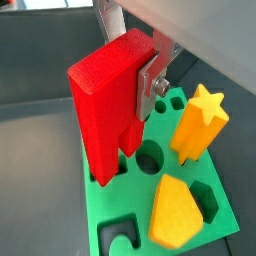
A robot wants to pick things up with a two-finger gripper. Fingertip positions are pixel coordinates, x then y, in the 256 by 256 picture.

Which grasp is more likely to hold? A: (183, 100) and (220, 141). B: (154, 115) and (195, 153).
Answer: A

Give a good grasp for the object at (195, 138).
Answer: [[180, 104], [223, 141]]

